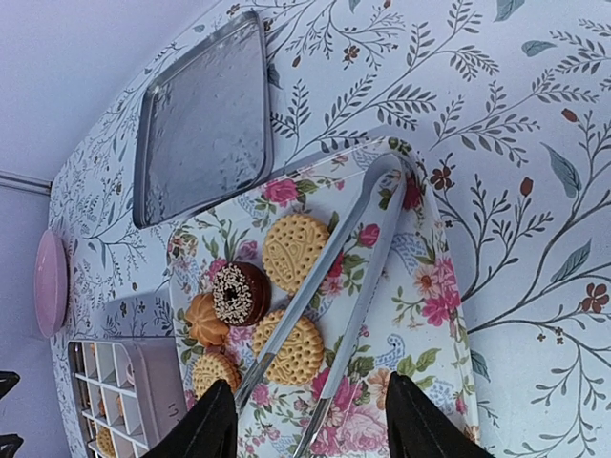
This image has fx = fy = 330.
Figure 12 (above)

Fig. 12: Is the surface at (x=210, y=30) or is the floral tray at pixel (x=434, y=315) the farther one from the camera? The surface at (x=210, y=30)
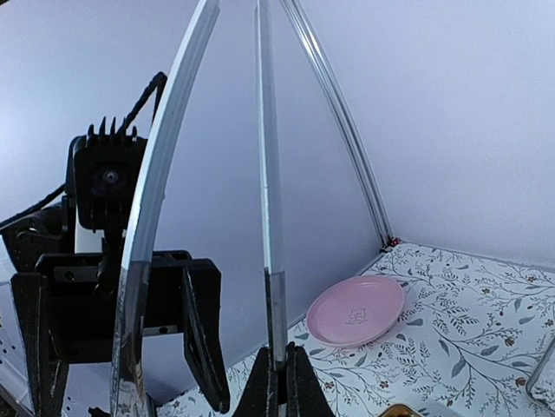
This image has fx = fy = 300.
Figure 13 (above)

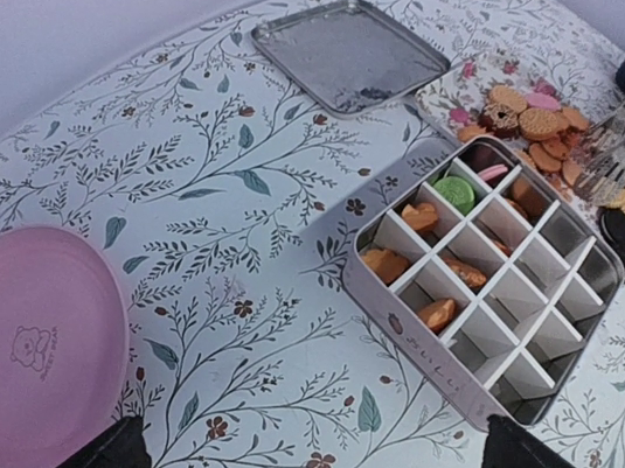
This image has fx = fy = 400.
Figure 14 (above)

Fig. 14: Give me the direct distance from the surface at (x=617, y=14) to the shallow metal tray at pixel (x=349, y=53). 637 mm
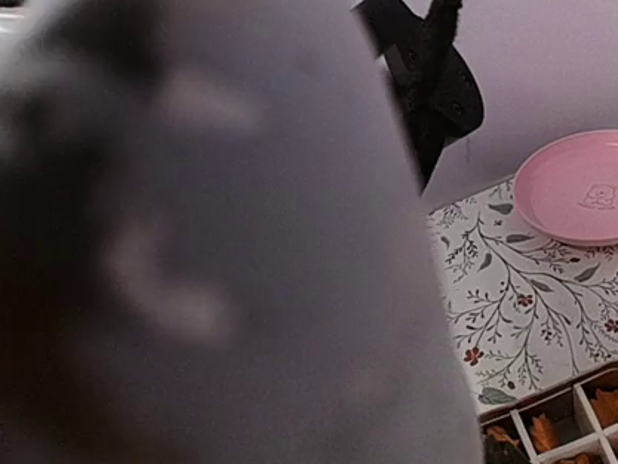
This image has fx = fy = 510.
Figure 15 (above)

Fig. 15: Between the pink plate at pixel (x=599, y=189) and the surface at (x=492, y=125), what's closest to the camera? The pink plate at pixel (x=599, y=189)
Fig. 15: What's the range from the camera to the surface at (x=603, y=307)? 391 mm
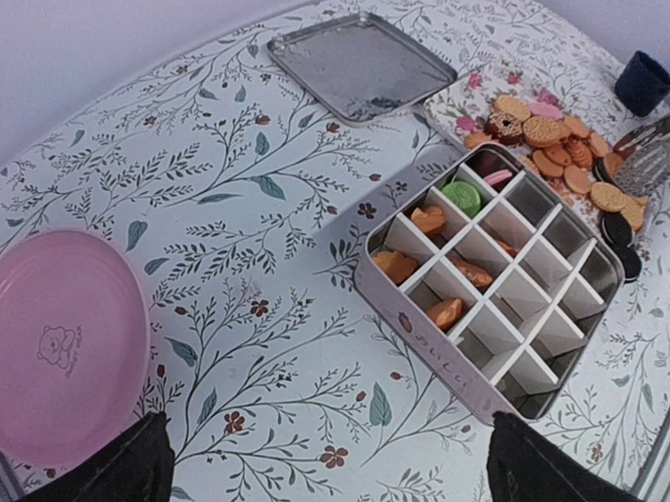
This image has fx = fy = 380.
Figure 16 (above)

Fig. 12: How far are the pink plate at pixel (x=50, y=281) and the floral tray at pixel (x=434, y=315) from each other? 661 mm
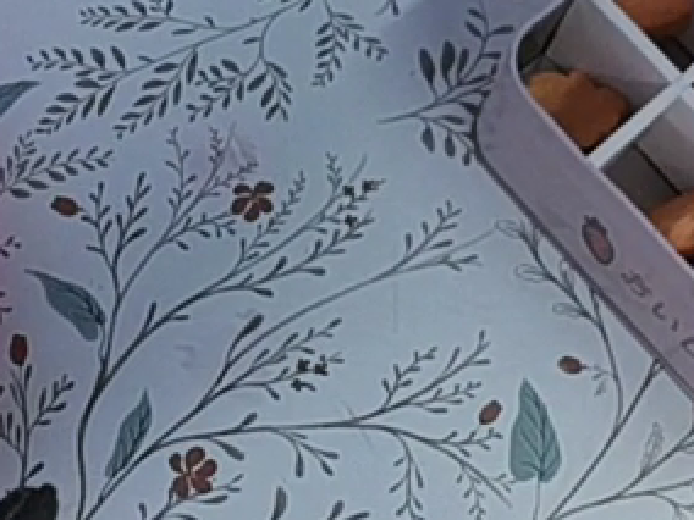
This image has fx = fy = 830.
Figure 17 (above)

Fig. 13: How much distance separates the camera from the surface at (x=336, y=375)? 425 mm
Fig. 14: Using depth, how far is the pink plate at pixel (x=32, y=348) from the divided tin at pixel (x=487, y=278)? 362 mm
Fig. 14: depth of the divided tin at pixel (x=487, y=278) 283 mm
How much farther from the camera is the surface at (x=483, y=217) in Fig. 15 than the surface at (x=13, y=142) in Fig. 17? 287 mm
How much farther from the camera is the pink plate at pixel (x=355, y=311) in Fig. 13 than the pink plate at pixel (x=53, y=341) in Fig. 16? 299 mm
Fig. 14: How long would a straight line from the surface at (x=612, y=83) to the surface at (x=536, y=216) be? 415 mm
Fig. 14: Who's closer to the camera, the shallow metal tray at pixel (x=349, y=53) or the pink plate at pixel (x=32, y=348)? The pink plate
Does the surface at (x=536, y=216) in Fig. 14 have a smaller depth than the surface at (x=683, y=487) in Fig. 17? Nope
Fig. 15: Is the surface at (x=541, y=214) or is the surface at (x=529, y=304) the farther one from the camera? The surface at (x=541, y=214)
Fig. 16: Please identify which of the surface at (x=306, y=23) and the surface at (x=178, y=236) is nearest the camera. The surface at (x=178, y=236)
